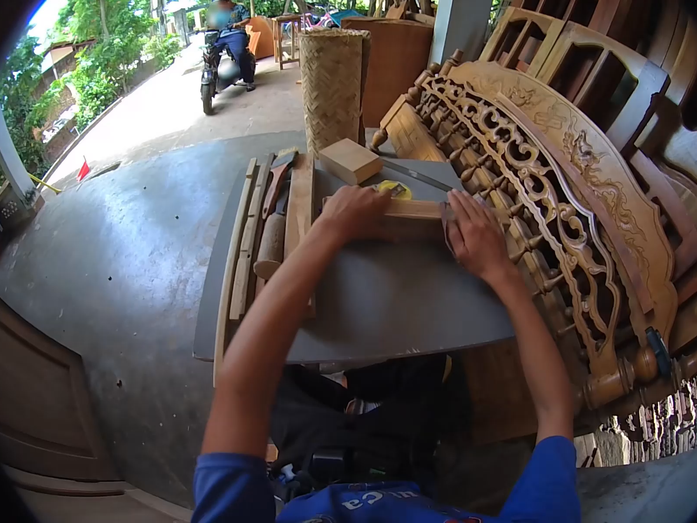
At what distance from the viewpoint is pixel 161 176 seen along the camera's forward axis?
132.9 centimetres

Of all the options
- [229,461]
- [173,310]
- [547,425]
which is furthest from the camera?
[173,310]

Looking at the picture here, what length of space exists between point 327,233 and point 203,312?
0.207 meters

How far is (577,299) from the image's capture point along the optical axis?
386 mm

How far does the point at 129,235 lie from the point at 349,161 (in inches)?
50.43

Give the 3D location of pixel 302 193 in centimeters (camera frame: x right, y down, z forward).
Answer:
(-7.3, -10.6, 41.0)

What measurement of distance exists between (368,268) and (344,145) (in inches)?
10.51

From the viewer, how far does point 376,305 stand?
347mm

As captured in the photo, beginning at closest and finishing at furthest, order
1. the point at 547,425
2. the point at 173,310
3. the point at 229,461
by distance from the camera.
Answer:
the point at 229,461, the point at 547,425, the point at 173,310

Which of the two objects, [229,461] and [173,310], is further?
[173,310]

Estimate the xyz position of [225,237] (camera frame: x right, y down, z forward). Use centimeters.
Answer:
(-20.0, -4.0, 40.3)

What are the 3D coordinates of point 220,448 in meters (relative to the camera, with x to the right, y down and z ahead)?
(-0.102, 0.143, 0.152)

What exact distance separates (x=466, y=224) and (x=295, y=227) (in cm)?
24.0

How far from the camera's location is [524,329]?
0.917 ft

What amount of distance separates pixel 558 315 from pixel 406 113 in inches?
41.33

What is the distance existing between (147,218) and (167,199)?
0.516 ft

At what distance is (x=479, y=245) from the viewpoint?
1.084ft

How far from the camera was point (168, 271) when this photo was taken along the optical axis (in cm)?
93.8

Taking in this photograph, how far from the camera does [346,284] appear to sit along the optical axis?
363 millimetres

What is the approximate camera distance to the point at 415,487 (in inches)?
10.52

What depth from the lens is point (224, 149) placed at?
1468 mm
